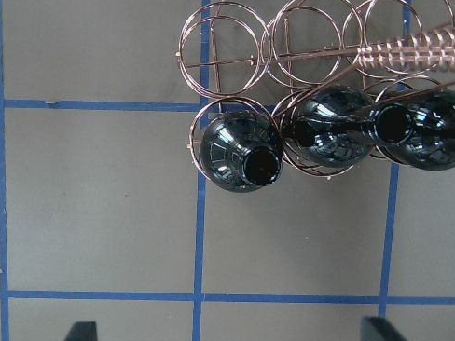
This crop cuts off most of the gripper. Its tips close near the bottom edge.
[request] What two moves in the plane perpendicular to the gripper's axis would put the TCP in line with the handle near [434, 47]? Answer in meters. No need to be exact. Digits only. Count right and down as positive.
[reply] (0.10, -0.11)
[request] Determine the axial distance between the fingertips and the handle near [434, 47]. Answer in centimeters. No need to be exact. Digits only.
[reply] 5
